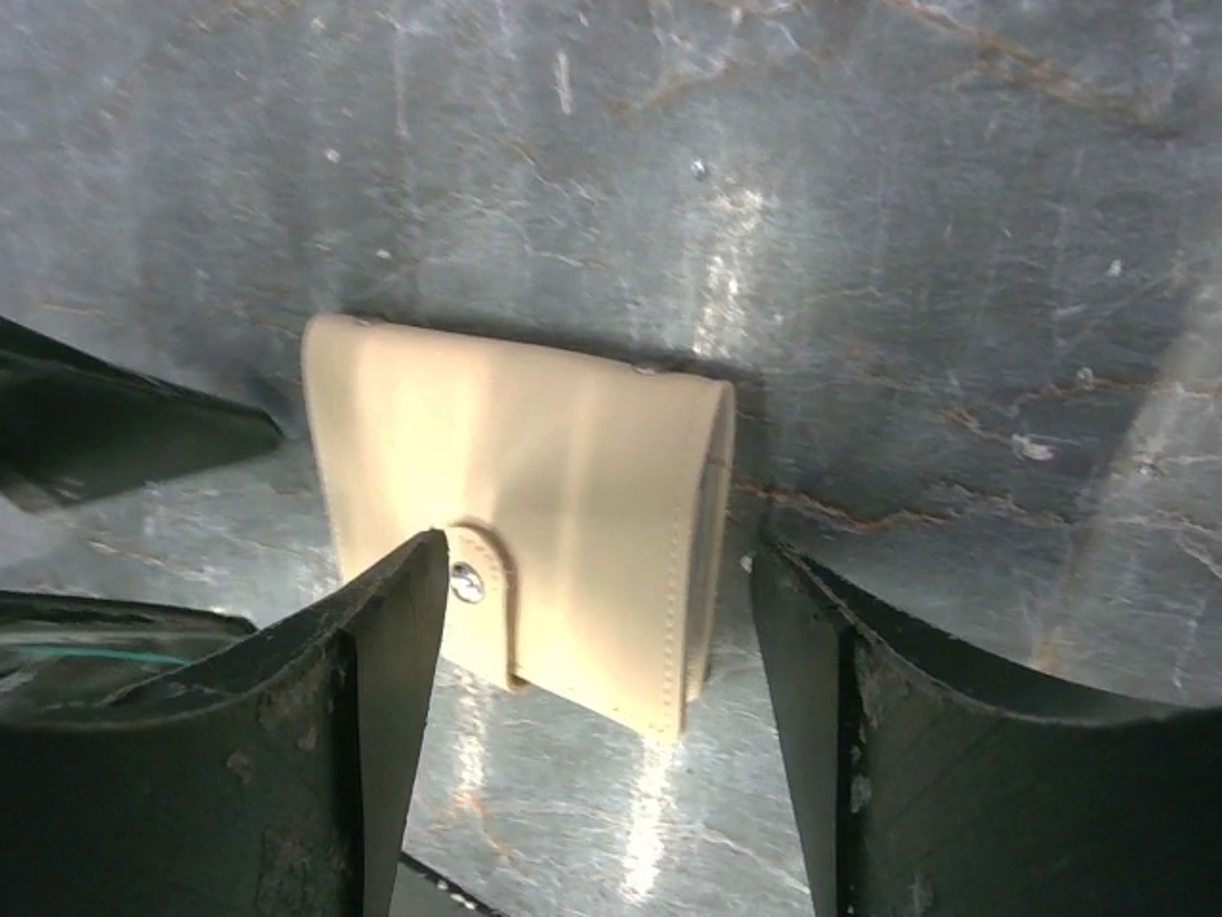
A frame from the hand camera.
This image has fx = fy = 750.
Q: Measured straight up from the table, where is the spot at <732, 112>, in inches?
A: 0.0
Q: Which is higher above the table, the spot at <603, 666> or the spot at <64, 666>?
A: spot at <64, 666>
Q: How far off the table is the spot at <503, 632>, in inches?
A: 0.8
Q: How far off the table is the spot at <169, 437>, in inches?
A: 1.1
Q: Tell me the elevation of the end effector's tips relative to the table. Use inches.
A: 0.8
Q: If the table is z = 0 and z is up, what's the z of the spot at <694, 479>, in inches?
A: 0.7
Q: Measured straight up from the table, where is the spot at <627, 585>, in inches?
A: 0.8
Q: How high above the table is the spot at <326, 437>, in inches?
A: 0.6
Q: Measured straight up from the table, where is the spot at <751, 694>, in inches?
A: 0.0
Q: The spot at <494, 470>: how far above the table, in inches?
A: 0.7
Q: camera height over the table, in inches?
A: 5.4
